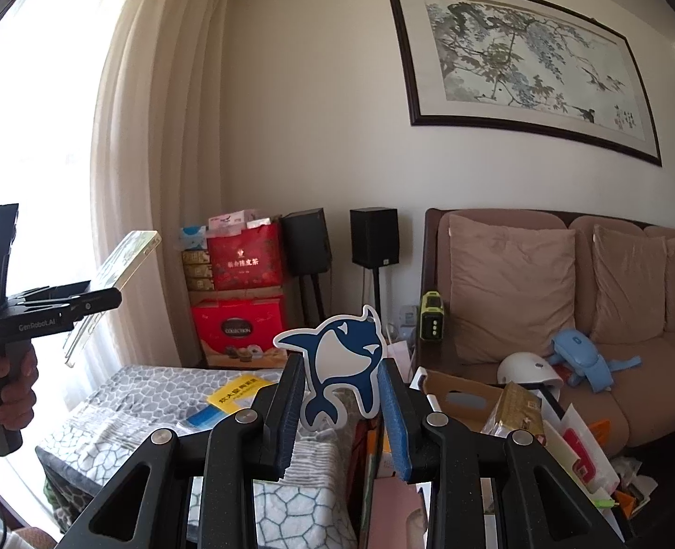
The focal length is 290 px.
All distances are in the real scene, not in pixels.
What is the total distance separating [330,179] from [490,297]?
818 mm

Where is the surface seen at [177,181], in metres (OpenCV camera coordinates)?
(-0.593, -0.349, 0.911)

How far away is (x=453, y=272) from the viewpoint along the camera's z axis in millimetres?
954

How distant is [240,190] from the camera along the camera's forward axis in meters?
1.294

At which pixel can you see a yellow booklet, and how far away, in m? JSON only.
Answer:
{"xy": [238, 389], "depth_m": 0.495}

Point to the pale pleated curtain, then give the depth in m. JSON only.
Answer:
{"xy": [128, 164], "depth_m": 0.653}

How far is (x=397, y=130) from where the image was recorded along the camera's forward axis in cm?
113.0

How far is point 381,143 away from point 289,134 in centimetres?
41.7

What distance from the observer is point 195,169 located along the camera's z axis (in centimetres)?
104.6

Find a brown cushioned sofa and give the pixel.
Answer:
(629, 305)

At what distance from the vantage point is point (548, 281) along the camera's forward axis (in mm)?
821

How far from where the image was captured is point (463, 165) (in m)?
1.109

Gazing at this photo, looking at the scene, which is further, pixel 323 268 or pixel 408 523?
pixel 323 268

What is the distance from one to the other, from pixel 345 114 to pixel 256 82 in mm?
497

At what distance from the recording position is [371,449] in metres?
0.405

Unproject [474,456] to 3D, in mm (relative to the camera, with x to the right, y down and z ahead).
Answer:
(34, 45, 55)

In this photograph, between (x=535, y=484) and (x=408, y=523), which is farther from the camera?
(x=408, y=523)

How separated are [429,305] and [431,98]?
94.6 cm

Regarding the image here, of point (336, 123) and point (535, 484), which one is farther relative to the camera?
point (336, 123)

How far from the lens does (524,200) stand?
1076 mm
